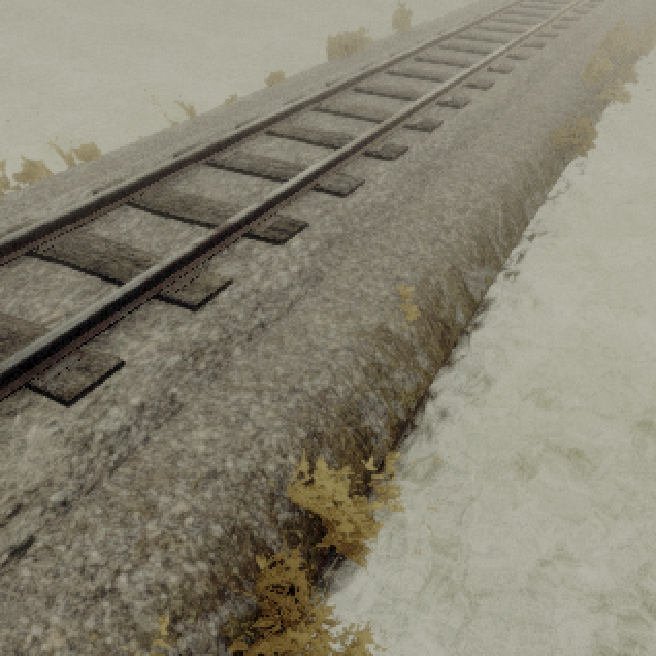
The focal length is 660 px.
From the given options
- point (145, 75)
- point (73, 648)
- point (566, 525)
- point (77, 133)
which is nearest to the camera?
point (73, 648)

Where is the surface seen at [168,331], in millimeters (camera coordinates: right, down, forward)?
(-1299, 27, 5422)

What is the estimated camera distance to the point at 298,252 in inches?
261

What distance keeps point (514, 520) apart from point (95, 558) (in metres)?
3.23

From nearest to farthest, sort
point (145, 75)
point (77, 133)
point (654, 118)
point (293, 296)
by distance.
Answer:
point (293, 296)
point (77, 133)
point (654, 118)
point (145, 75)

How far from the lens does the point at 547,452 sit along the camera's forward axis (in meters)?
6.01

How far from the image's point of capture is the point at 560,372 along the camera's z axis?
23.2 ft

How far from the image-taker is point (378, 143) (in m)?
9.14

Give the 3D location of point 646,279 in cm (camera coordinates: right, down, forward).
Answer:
(437, -66, 894)

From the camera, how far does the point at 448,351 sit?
6465 millimetres

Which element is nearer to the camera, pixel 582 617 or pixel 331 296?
pixel 582 617

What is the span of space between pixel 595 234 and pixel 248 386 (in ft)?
23.3

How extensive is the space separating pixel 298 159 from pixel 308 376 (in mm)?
4378

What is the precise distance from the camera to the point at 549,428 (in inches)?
248

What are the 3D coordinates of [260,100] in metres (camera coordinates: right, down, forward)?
(-1.15, -3.95, 11.49)

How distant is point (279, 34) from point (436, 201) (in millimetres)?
16272

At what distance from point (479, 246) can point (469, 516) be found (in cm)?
343

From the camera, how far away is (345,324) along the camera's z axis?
582 centimetres

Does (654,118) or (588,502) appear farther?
(654,118)

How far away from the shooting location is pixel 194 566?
3859 mm

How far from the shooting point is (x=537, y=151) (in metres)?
9.93

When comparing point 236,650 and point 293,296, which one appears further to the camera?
point 293,296

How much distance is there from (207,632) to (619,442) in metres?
4.26
